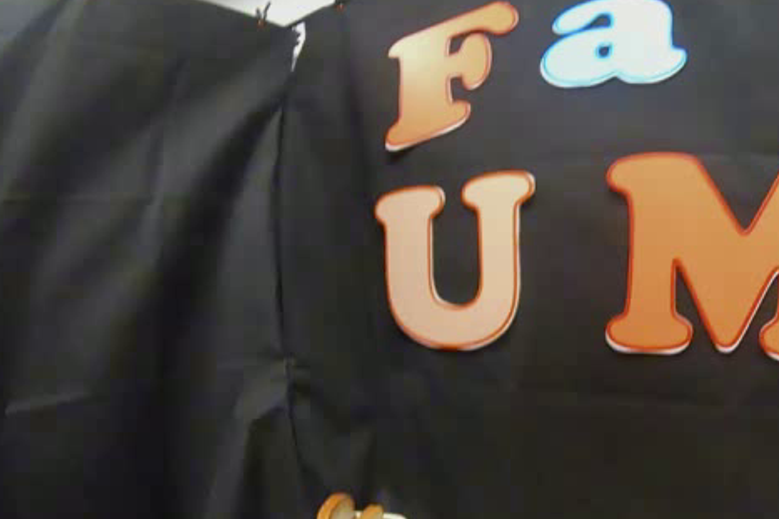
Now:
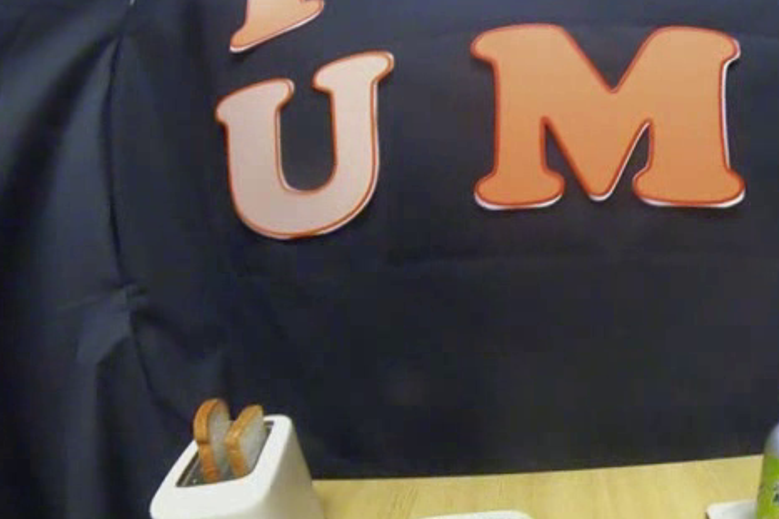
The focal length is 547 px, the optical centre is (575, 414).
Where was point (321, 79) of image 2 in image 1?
[469, 194]
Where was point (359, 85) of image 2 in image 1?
[503, 206]
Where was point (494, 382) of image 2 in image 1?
[610, 509]
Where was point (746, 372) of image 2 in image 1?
out of view
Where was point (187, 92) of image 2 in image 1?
[348, 180]
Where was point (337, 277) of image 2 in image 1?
[478, 390]
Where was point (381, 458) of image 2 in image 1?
out of view
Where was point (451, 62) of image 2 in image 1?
[588, 188]
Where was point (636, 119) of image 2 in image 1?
[767, 266]
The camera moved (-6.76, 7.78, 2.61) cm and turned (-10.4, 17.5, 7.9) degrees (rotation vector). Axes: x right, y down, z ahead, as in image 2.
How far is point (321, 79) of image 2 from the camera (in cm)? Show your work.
Match in image 1: (469, 194)
Lens distortion: too large to triangulate
Depth ≈ 57.1 cm
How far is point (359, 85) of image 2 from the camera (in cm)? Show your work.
Match in image 1: (503, 206)
Lens distortion: too large to triangulate
Depth ≈ 58.0 cm
